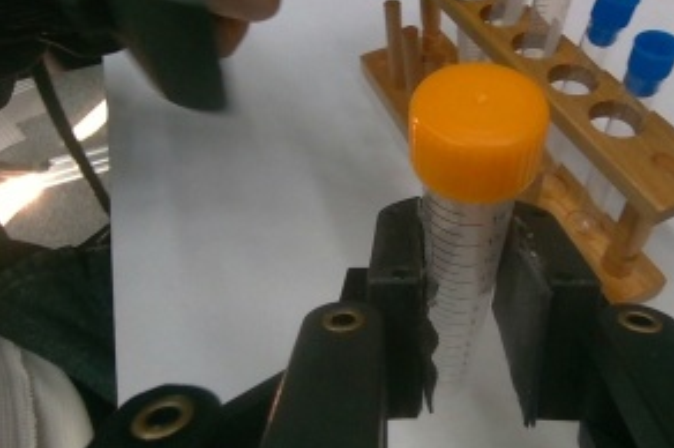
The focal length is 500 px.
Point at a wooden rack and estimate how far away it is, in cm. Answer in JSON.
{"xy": [665, 176], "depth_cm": 18.4}
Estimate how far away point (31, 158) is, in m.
1.29
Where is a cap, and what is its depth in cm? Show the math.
Position in the image: (619, 1)
Edge pixels: (593, 8), (626, 24)
Size in the image = √((626 - 593)² + (24 - 8)²) = 37 px
True size ≈ 1.4 cm
Depth = focal length × true size / size in the image = 500 × 1.4 / 37 = 18.9 cm
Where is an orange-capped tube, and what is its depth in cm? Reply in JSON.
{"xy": [478, 107], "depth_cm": 6.0}
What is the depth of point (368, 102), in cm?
35.1
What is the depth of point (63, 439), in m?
0.26
